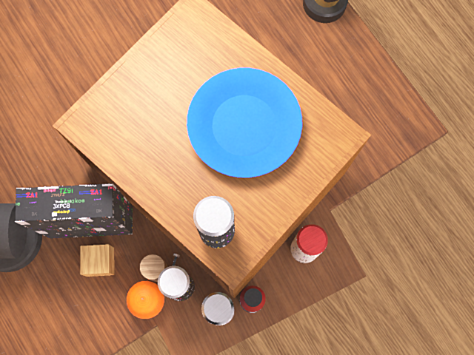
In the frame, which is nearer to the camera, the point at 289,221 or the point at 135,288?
the point at 289,221

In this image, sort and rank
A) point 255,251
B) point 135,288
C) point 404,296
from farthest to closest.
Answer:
point 404,296 → point 135,288 → point 255,251

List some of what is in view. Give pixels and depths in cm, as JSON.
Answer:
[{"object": "can", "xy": [218, 308], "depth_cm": 104.2}, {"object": "box", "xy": [74, 211], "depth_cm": 101.7}]

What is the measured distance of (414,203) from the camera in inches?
82.66

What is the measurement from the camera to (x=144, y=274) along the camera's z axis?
1129mm

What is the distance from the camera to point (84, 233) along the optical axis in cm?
116.3

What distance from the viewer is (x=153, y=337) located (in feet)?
6.571

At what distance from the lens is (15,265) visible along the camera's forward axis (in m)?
1.160

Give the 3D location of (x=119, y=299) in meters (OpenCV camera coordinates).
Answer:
(-0.218, 0.226, 1.178)

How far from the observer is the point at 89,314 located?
117.2cm

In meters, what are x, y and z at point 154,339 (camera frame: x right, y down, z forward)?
(-0.260, 0.512, 2.001)

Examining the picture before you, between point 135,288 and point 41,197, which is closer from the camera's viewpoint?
point 41,197

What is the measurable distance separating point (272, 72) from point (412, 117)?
387mm

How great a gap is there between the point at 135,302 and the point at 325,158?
0.426 m

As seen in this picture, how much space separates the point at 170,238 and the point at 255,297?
230 mm

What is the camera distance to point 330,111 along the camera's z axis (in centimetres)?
99.2

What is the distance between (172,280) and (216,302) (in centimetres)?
8.1

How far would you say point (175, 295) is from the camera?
1.047 meters
